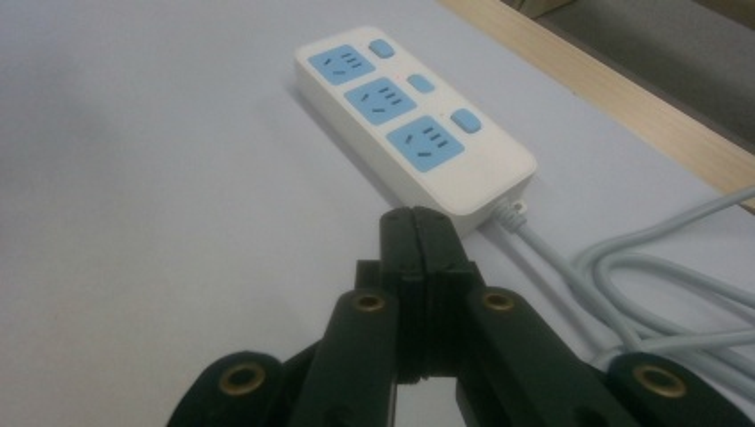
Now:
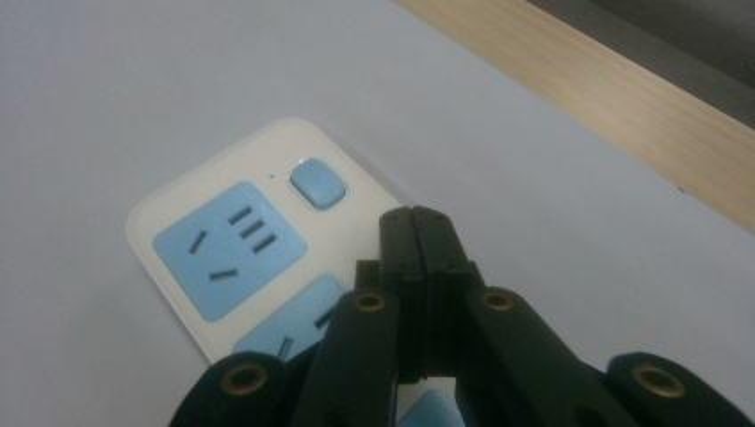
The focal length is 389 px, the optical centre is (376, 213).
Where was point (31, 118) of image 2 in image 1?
[226, 25]
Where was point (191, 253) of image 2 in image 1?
[325, 65]
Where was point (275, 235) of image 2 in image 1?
[361, 63]
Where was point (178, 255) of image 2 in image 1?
[319, 65]
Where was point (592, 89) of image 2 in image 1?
[540, 54]
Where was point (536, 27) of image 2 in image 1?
[511, 20]
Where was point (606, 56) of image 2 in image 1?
[553, 39]
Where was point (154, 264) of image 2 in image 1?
[308, 66]
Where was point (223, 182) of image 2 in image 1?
[337, 44]
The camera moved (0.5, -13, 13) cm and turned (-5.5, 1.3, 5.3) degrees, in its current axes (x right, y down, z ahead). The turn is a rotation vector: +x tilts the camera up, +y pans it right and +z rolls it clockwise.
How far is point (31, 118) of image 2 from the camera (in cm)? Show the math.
Same point in image 1: (226, 25)
Lens distortion: small
Corrected for the turn = (226, 25) rotated by (5.5, -1.3, -5.3) degrees = (188, -9)
Parallax in x = 188 - 31 = 157 px
Pixels from centre = 188 - 376 = -188 px
Depth = (focal length * move right - pixels from centre * move ahead) / parallax = (389 * 0.5 - (-188) * 13) / 157 = (194.5 - (-2444)) / 157 = 2638.5 / 157 = 16.8 cm
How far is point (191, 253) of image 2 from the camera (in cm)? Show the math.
Same point in image 1: (325, 65)
Lens distortion: small
Corrected for the turn = (325, 65) rotated by (5.5, -1.3, -5.3) degrees = (298, 26)
Parallax in y = 26 - 253 = -227 px
Pixels from centre = 26 - 213 = -187 px
Depth = (focal length * move down - pixels from centre * move ahead) / parallax = (389 * (-13) - (-187) * 13) / (-227) = (-5057 - (-2431)) / (-227) = -2626 / (-227) = 11.6 cm
